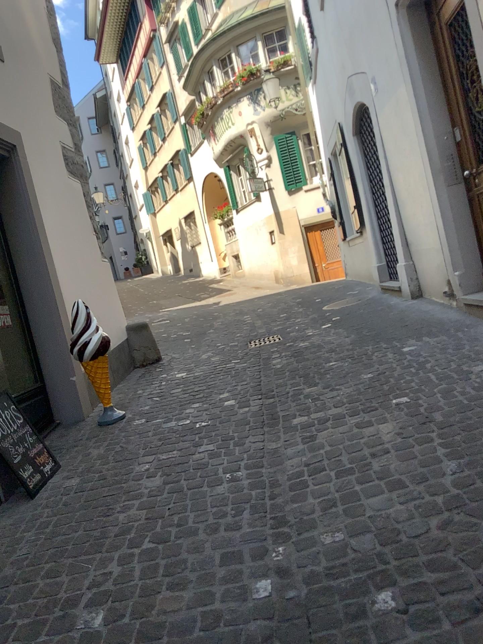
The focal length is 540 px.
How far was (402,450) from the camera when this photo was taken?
2.53m

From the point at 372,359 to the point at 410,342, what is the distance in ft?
1.36

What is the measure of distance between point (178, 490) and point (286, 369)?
1.89 meters

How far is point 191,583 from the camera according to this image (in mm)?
1973

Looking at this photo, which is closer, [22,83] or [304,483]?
[304,483]

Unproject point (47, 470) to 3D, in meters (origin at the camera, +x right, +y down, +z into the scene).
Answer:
(-1.17, 0.90, 3.22)

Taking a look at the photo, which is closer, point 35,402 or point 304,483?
point 304,483

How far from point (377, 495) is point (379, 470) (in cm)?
20

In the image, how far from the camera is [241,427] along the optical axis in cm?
337

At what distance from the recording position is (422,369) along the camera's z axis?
3523mm

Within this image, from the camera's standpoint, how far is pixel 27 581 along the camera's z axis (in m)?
2.23

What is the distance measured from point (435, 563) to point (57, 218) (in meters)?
4.24

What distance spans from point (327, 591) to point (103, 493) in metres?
1.51

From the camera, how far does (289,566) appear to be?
1957 millimetres

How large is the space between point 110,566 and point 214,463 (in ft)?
2.88

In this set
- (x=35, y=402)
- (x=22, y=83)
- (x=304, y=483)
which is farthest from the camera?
(x=22, y=83)

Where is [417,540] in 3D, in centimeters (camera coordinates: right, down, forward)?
(62, 78, 188)

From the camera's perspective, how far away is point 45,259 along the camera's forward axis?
4312 millimetres

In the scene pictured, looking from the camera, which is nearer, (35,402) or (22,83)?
(35,402)

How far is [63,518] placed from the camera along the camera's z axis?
270cm

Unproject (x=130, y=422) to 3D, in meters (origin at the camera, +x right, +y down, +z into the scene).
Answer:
(-0.83, 0.76, 3.99)

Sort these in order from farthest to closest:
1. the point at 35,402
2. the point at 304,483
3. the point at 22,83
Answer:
the point at 22,83
the point at 35,402
the point at 304,483

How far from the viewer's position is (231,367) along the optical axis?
194 inches
